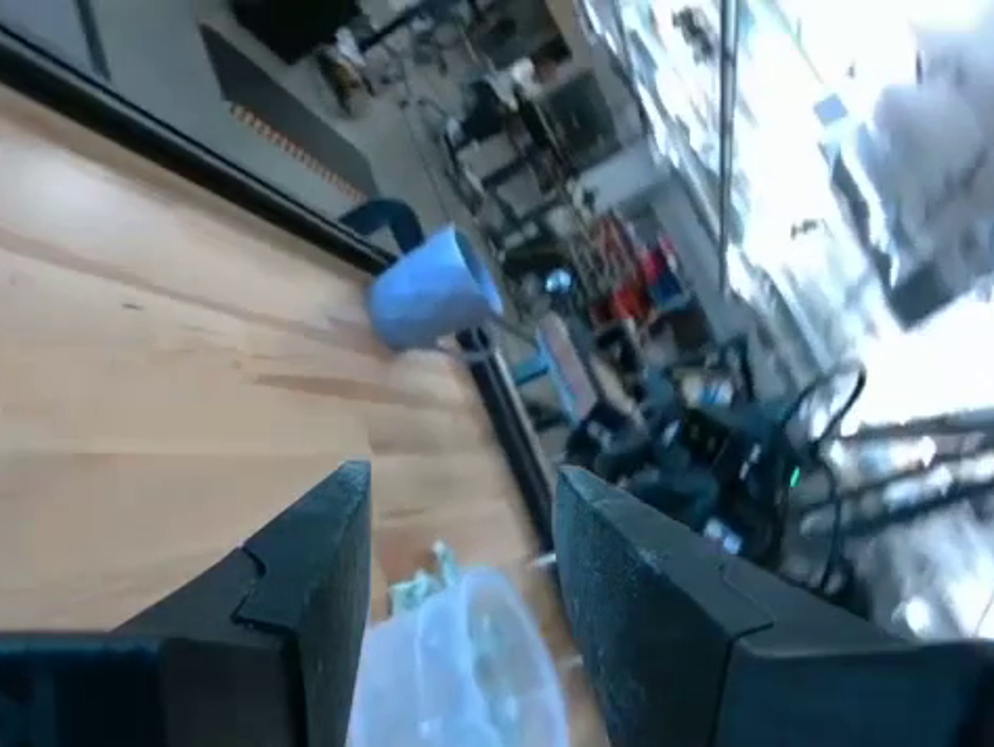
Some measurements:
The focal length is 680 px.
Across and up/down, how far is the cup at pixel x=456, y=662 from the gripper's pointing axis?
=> 0.010 meters right; 0.164 meters down
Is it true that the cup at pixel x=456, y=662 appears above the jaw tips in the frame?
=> no
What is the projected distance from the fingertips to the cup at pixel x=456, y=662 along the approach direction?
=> 0.146 meters
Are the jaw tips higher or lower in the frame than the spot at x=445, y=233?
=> lower
